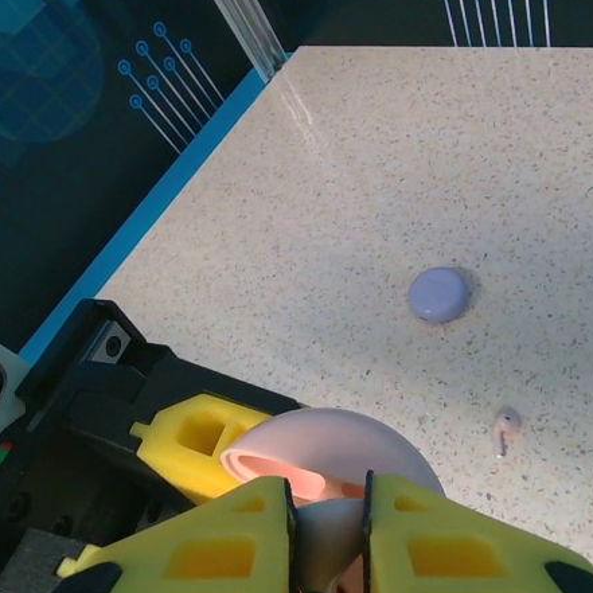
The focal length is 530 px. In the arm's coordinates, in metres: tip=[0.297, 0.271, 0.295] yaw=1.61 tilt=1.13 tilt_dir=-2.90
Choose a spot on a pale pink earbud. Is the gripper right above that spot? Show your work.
Pale pink earbud: at (322, 537)
Where the gripper would land: (329, 506)
Error right in the picture ≈ 0.002 m
Error up in the picture ≈ -0.007 m
Picture right, in the arm's axes = (cos(yaw), sin(yaw)) = (cos(1.61), sin(1.61)) = (-0.039, 0.999)
Picture up, in the arm's axes = (-sin(yaw), cos(yaw)) = (-0.999, -0.039)
Move = error right * picture right + error up * picture up = 0.002 * (-0.039, 0.999) + (-0.007) * (-0.999, -0.039) = (0.007, 0.002) m
Goal = tip + move = (0.297, 0.271) + (0.007, 0.002) = (0.304, 0.273) m
Distance to move = sqrt(0.007^2 + 0.002^2) = 0.007 m
Lined up (within 0.02 m)? 0.007 < 0.02, so yes
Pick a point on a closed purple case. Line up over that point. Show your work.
Closed purple case: at (439, 295)
Where the gripper would land: (329, 506)
Error right in the picture ≈ -0.013 m, ignoring height (the point only appears right of the landing spot because of the viewpoint)
Error up in the picture ≈ 0.235 m
Picture right, in the arm's axes = (cos(yaw), sin(yaw)) = (cos(1.61), sin(1.61)) = (-0.039, 0.999)
Picture up, in the arm's axes = (-sin(yaw), cos(yaw)) = (-0.999, -0.039)
Move = error right * picture right + error up * picture up = -0.013 * (-0.039, 0.999) + 0.235 * (-0.999, -0.039) = (-0.234, -0.022) m
Goal = tip + move = (0.297, 0.271) + (-0.234, -0.022) = (0.063, 0.249) m
Distance to move = sqrt((-0.234)^2 + (-0.022)^2) = 0.235 m
Lined up already (within 0.02 m)? 0.235 >= 0.02, so no
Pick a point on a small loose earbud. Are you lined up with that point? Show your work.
Small loose earbud: at (506, 432)
Where the gripper would land: (329, 506)
Error right in the picture ≈ 0.015 m
Error up in the picture ≈ 0.120 m
Picture right, in the arm's axes = (cos(yaw), sin(yaw)) = (cos(1.61), sin(1.61)) = (-0.039, 0.999)
Picture up, in the arm's axes = (-sin(yaw), cos(yaw)) = (-0.999, -0.039)
Move = error right * picture right + error up * picture up = 0.015 * (-0.039, 0.999) + 0.120 * (-0.999, -0.039) = (-0.120, 0.010) m
Goal = tip + move = (0.297, 0.271) + (-0.120, 0.010) = (0.177, 0.281) m
Distance to move = sqrt((-0.120)^2 + 0.010^2) = 0.120 m
Lined up (within 0.02 m)? 0.120 >= 0.02, so no
